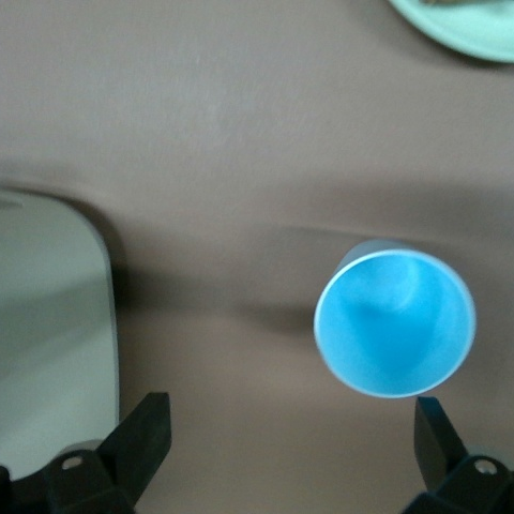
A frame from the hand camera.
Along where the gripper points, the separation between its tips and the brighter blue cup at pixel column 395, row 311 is 123 millimeters.
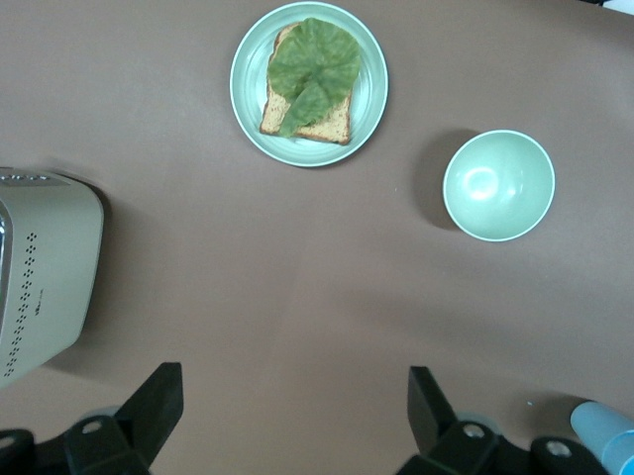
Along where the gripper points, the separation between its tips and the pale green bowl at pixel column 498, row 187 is 353 millimeters.
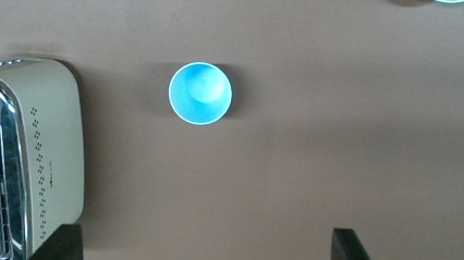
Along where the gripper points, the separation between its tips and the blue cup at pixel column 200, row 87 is 425 millimeters.
